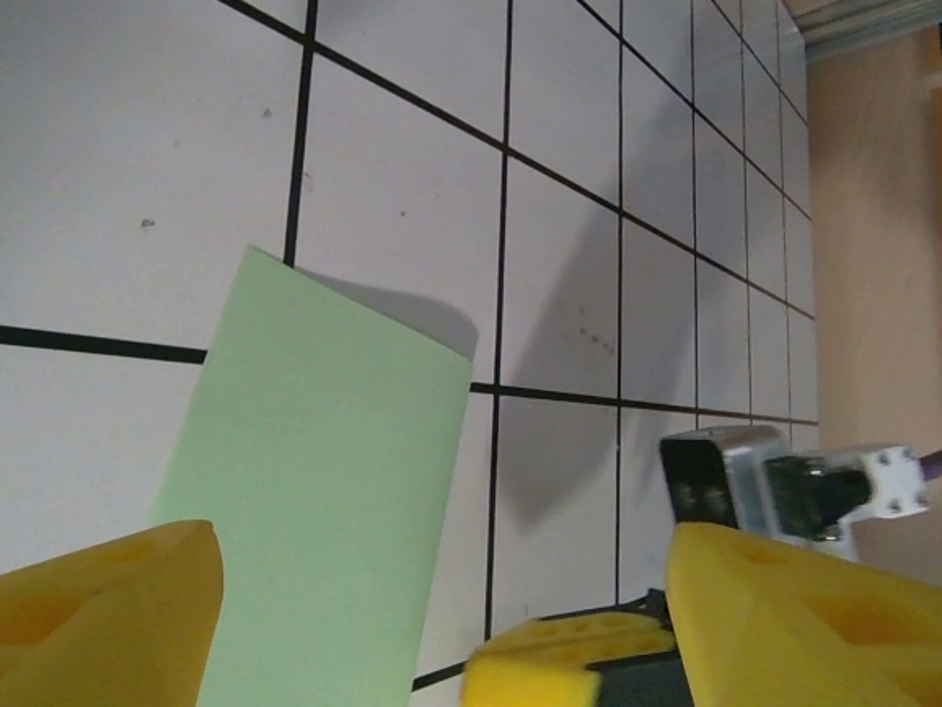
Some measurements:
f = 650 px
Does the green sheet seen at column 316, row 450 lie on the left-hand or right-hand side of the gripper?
Left.

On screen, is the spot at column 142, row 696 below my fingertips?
Yes.

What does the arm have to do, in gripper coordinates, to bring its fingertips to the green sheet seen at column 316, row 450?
3.6 cm left, 4.7 cm down, 8.5 cm forward.

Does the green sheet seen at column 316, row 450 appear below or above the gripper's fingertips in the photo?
Above.

